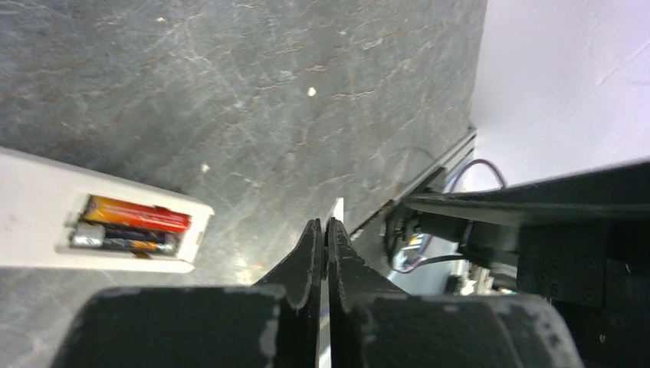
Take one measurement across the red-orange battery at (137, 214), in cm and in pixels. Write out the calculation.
Real size ~ 4.4 cm
Opposite edges: (86, 207), (189, 222)
Size in the image = sqrt((189 - 86)**2 + (222 - 207)**2) = 104 px
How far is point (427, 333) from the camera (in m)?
0.032
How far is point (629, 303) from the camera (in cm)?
13.8
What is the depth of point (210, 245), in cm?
19.7
